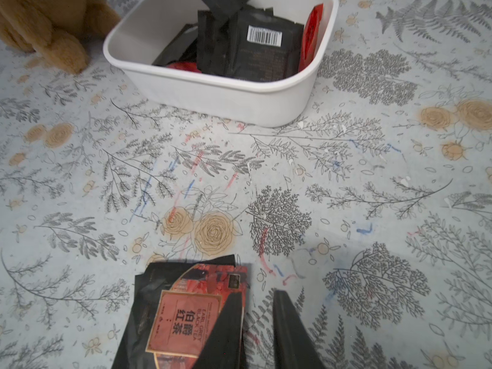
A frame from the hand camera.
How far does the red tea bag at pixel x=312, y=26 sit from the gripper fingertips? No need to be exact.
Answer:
Looks like 25 centimeters.
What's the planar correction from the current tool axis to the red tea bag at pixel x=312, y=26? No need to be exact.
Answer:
To center the red tea bag at pixel x=312, y=26 on the tool axis, the gripper moves 6 centimeters right and 13 centimeters up.
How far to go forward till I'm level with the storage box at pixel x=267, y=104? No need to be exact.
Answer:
Roughly 14 centimeters.
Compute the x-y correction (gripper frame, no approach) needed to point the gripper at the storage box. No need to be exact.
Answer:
1 centimeter right and 6 centimeters up to line up with the storage box.
